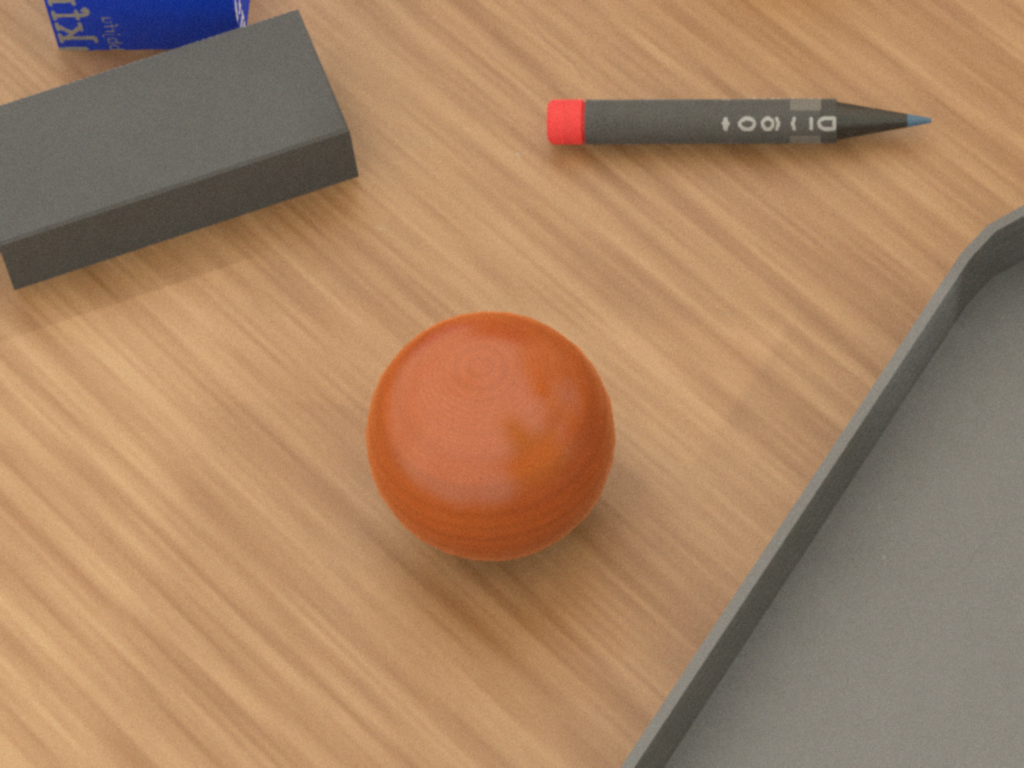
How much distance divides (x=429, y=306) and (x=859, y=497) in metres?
0.119

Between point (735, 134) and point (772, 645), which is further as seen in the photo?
point (735, 134)

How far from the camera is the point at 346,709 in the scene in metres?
0.729

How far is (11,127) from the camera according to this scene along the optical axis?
80.5 cm

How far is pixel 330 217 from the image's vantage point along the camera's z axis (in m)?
0.807

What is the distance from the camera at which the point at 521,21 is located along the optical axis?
83.7 centimetres

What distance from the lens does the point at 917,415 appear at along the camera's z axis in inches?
29.80

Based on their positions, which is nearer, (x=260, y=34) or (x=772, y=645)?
(x=772, y=645)

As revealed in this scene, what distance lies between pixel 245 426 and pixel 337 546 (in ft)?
0.137

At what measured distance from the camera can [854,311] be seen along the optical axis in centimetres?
77.8

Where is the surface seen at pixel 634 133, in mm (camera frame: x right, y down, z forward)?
(31, -63, 804)

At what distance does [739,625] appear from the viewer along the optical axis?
716 mm

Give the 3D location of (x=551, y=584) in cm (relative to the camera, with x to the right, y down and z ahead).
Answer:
(0.9, 4.6, 74.3)

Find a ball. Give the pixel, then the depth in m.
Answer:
[490,436], 0.704 m

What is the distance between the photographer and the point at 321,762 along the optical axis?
0.722 metres

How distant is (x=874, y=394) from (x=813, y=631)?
0.186 ft

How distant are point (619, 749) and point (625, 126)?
0.554 feet

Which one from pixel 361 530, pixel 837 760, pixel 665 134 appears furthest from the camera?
pixel 665 134
